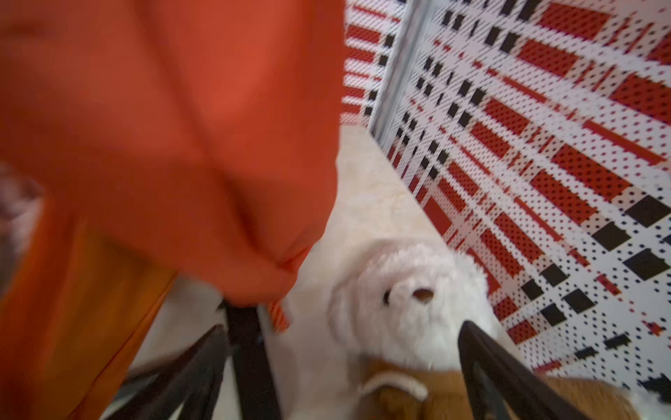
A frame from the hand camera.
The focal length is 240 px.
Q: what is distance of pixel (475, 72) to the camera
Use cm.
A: That's 35.6 centimeters.
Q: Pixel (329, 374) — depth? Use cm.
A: Approximately 20.9 centimeters.
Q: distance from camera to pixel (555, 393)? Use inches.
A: Looks like 2.5 inches.
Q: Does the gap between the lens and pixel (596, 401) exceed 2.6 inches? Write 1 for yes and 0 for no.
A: 1
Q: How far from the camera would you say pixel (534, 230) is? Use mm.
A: Maybe 293 millimeters.
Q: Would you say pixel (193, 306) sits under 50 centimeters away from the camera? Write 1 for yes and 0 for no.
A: 1
